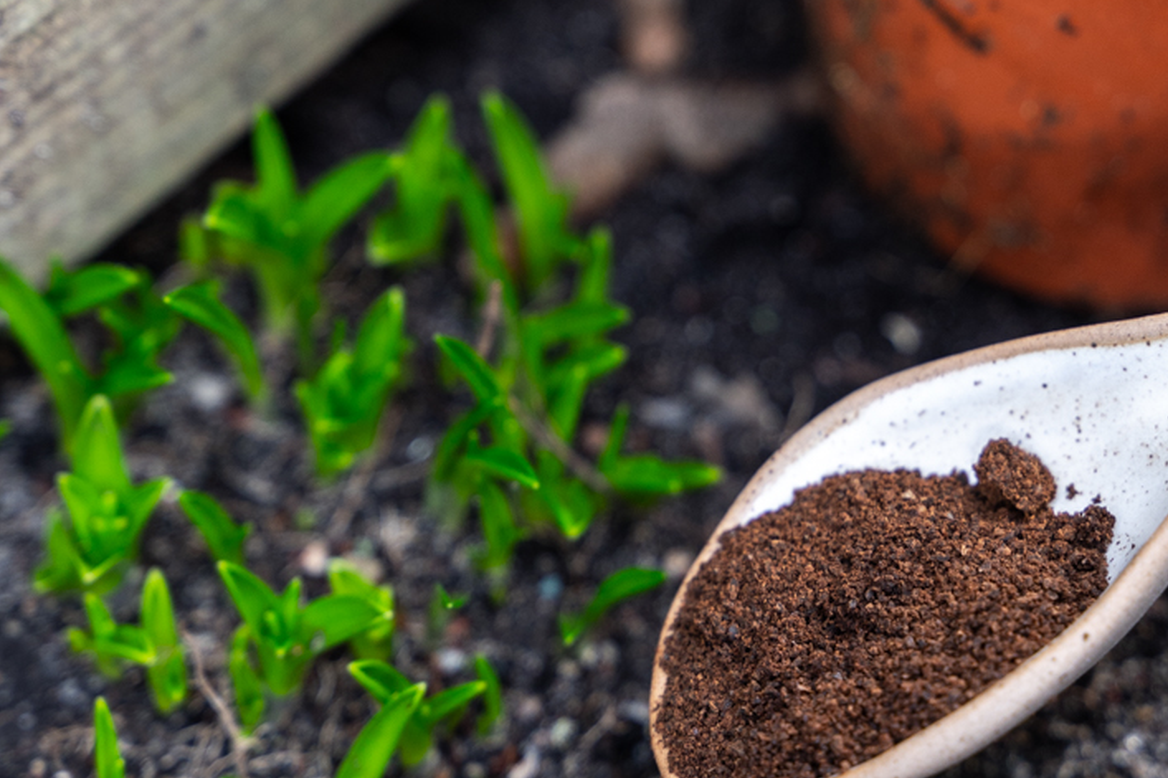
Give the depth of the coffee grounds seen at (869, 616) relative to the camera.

About 10.3 inches

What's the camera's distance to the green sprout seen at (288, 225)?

About 11.8 inches

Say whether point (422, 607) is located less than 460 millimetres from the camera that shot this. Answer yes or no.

Yes

